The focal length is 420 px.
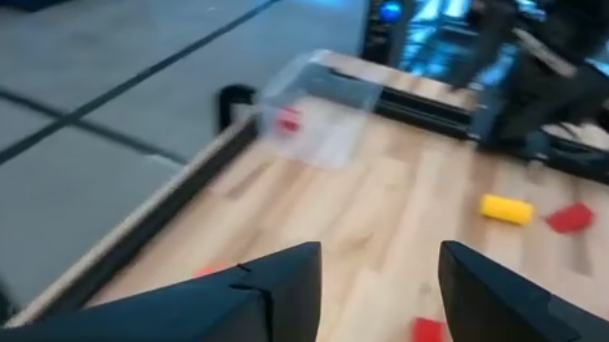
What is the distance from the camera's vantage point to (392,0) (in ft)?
7.995

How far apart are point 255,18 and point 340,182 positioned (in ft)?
9.232

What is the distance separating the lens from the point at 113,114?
2092 mm

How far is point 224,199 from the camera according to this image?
0.545 metres

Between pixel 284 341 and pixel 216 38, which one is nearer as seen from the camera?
pixel 284 341

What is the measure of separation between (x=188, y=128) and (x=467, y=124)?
1.579m

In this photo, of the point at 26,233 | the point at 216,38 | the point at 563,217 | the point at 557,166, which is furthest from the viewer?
the point at 216,38

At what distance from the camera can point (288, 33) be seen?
2.998m

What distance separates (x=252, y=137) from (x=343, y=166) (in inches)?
5.70

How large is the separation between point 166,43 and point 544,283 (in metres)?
2.675

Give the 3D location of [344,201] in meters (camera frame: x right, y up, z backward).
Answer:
(0.054, -0.041, -0.559)

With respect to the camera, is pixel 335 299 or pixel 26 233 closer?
pixel 335 299

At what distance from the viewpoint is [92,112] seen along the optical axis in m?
2.089

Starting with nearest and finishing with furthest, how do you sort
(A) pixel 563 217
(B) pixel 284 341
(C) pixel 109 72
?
(B) pixel 284 341 < (A) pixel 563 217 < (C) pixel 109 72

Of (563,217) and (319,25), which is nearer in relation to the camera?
(563,217)

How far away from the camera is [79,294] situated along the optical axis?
41.4 centimetres

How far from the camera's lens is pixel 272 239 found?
1.639 ft

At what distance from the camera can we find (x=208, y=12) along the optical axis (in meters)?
3.169

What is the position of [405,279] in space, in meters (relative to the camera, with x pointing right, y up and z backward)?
(0.115, -0.123, -0.465)

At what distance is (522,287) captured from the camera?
73mm

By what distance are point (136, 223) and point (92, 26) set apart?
9.141ft

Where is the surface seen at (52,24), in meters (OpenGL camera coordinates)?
(-1.562, 0.915, -2.812)

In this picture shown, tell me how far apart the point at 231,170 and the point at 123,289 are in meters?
0.212
